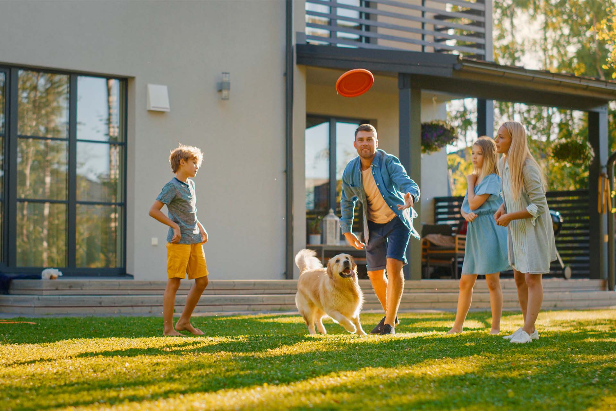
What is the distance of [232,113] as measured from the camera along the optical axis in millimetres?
10227

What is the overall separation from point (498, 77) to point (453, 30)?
52.4ft

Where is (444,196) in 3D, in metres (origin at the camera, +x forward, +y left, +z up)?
(14.31, -3.06, 0.20)

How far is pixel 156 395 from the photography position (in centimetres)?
277

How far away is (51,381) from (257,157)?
295 inches

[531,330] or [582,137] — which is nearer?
[531,330]

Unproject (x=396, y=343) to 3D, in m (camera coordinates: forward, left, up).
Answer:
(4.45, -0.61, -0.96)

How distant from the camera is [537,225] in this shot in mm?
4734

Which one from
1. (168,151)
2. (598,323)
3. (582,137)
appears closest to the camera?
(598,323)

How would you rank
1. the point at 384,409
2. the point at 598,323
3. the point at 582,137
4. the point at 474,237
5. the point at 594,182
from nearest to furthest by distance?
the point at 384,409
the point at 474,237
the point at 598,323
the point at 594,182
the point at 582,137

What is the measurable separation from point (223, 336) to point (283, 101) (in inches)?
237

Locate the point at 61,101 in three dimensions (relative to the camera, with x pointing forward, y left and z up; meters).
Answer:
(9.41, 3.63, 1.53)

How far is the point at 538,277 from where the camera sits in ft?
15.4

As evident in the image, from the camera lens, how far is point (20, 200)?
9.06m

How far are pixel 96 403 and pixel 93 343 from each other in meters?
2.10

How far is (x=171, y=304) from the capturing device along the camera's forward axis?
5.29 meters

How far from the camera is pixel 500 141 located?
488 centimetres

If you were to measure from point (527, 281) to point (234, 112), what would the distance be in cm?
653

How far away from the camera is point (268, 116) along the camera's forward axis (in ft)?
34.4

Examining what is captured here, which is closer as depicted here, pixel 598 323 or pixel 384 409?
pixel 384 409

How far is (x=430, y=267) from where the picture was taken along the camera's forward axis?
488 inches

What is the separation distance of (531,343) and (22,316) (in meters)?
5.59

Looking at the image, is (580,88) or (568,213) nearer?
(580,88)
